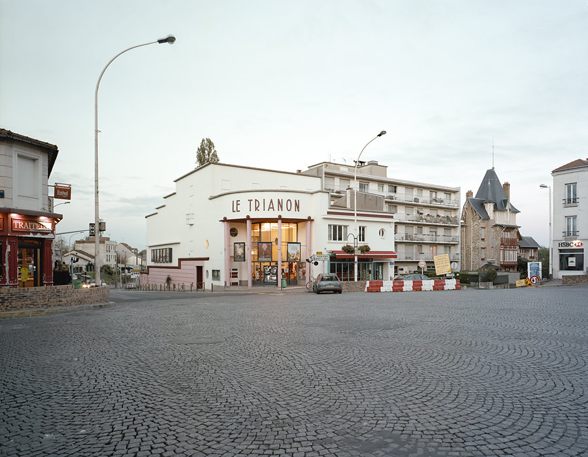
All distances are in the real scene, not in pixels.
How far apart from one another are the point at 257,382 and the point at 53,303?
13129 millimetres

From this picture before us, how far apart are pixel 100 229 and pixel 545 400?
19313mm

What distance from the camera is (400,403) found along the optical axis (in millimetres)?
5164

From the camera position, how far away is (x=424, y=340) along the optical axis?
9195mm

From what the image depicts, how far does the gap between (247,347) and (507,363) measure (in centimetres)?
509

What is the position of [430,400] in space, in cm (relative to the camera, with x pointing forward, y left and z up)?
(525, -183, -230)

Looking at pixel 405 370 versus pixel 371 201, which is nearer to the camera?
pixel 405 370

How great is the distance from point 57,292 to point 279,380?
43.5ft

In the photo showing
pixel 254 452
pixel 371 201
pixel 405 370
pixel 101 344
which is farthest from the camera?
pixel 371 201

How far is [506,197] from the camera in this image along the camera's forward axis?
201 ft

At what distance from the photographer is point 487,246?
2277 inches

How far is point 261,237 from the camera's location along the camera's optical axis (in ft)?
123

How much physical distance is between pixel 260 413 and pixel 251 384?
114cm

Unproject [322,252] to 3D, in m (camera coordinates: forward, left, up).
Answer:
(36.41, -2.64, -2.24)

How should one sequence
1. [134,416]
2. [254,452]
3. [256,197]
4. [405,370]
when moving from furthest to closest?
1. [256,197]
2. [405,370]
3. [134,416]
4. [254,452]

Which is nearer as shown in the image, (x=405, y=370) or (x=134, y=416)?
(x=134, y=416)

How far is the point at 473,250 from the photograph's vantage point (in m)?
58.4

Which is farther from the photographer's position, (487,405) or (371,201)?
(371,201)

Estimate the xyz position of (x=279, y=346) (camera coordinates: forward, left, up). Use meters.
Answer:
(8.61, 0.32, -2.60)

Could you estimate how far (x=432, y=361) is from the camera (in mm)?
7242

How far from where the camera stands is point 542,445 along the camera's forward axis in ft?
13.1

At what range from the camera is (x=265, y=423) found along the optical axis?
15.0 feet

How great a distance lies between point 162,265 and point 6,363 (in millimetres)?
45973
